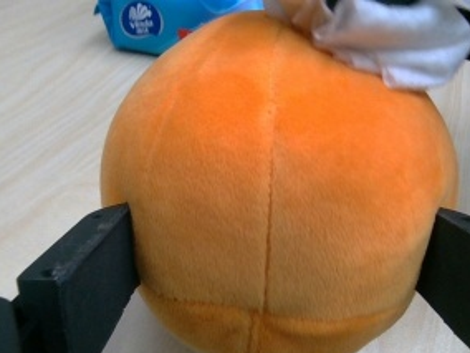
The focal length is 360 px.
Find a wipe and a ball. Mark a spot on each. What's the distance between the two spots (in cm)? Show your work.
Wipe: pixel (398, 42), depth ≈ 8.8 cm
Ball: pixel (273, 166), depth ≈ 6.8 cm
Offset across the image ≈ 4.6 cm
Depth offset = 8.8 − 6.8 = 2.0 cm
Total distance = √(offset across the image² + depth offset²) = √(4.6² + 2.0²) = 5.0 cm
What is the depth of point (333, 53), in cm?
7.9
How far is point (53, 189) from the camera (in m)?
0.200
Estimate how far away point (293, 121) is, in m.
0.069
